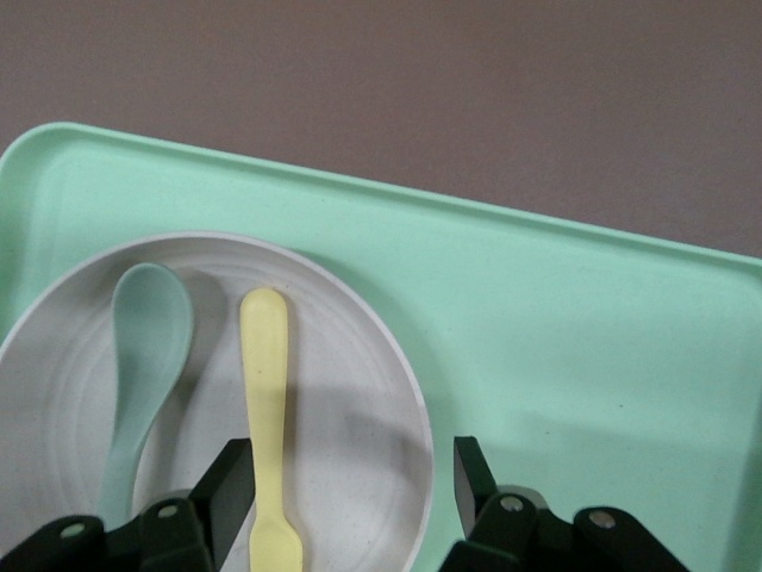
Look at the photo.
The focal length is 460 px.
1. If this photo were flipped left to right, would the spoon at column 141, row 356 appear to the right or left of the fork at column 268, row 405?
Right
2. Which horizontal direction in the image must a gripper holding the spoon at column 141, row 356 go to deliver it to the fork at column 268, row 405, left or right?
Right
